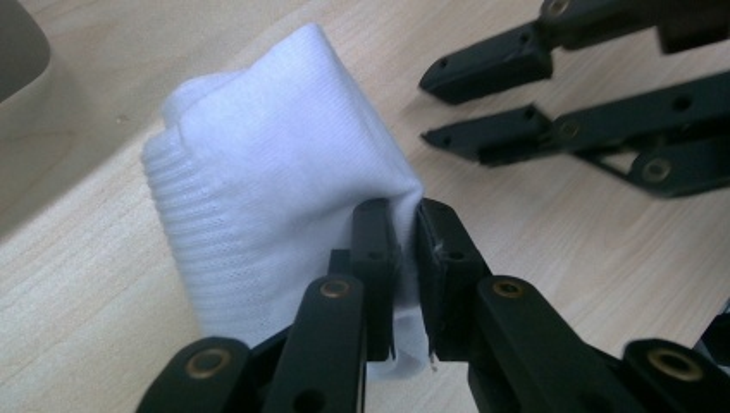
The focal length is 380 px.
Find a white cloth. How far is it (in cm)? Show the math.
Pixel: (274, 150)
Edge pixels: (179, 272), (415, 177)
Span in pixels = sqrt((415 - 179)^2 + (272 - 177)^2) = 254 px
Real span: about 6.5 cm
Depth = focal length * real span / span in pixels = 380 * 6.5 / 254 = 9.7 cm
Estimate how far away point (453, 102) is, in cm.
14.0
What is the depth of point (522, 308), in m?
0.063
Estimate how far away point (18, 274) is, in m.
0.112
